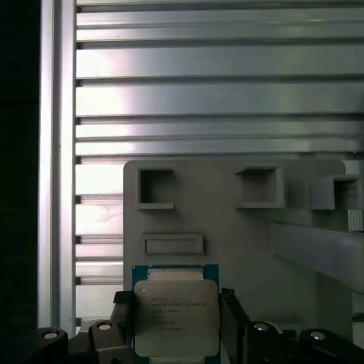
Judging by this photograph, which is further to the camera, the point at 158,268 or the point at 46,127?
the point at 46,127

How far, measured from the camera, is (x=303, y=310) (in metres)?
0.293

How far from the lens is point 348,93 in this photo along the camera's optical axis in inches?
12.57

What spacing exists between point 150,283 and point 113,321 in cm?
3.8

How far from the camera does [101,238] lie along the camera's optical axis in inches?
11.50

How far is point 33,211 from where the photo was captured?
109.8 centimetres

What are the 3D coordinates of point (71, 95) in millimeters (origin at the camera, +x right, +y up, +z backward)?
(-113, 89, -300)

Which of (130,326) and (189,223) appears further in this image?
(189,223)

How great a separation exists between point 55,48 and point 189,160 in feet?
0.596

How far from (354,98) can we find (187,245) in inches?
8.93

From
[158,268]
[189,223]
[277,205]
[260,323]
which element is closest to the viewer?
[260,323]

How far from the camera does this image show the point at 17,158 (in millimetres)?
1106

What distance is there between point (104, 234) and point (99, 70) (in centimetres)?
16.7

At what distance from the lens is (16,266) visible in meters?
1.077

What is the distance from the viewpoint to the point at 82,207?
0.961 ft

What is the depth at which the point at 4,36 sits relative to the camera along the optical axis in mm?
1124

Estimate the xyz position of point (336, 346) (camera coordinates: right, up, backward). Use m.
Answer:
(0.052, -0.056, -0.104)

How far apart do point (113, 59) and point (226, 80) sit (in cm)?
11.7

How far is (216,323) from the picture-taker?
5.86 inches

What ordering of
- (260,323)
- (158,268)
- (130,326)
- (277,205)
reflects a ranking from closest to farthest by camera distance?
1. (260,323)
2. (130,326)
3. (158,268)
4. (277,205)

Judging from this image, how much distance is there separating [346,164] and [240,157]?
0.107m

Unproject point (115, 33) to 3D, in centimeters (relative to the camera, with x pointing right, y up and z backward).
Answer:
(-6.9, 15.4, -30.8)

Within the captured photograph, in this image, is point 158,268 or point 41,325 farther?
point 41,325
